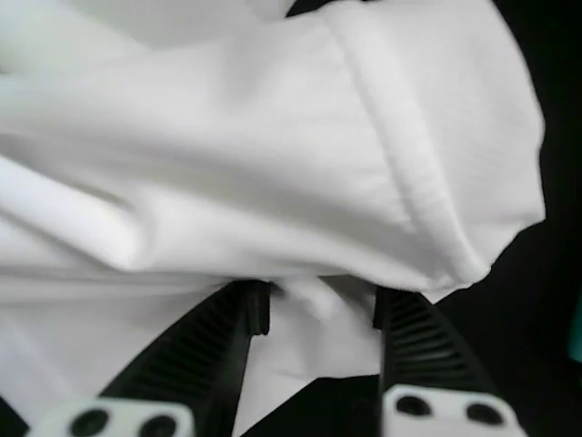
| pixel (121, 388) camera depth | 8.2 cm |
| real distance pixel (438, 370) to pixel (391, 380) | 1.1 cm |
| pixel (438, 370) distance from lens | 8.7 cm |
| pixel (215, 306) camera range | 11.0 cm |
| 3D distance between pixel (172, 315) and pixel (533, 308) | 11.8 cm |
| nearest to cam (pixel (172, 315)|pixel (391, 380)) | pixel (391, 380) |
